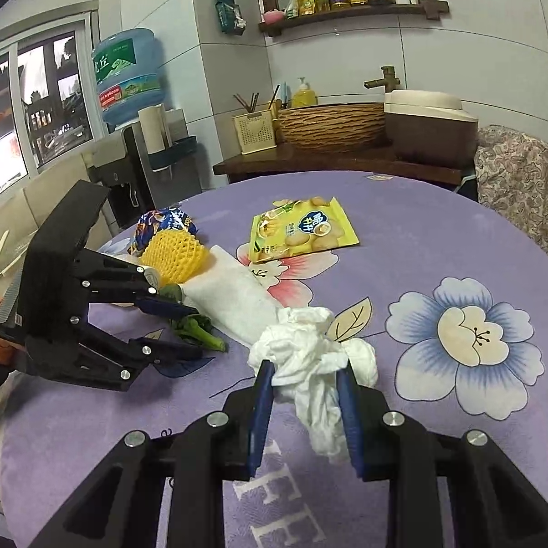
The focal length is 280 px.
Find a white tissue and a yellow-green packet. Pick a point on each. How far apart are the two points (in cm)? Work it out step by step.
White tissue: at (306, 358), depth: about 10.4 cm
Yellow-green packet: at (301, 227), depth: about 34.2 cm
Difference in the image plane: about 11.0 cm
Depth difference = 34.2 - 10.4 = 23.8 cm
Total distance = sqrt(difference in the image plane^2 + depth difference^2) = sqrt(11.0^2 + 23.8^2) = 26.2 cm
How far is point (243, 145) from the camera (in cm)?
91.9
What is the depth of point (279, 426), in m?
0.166
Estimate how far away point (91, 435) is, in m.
0.161
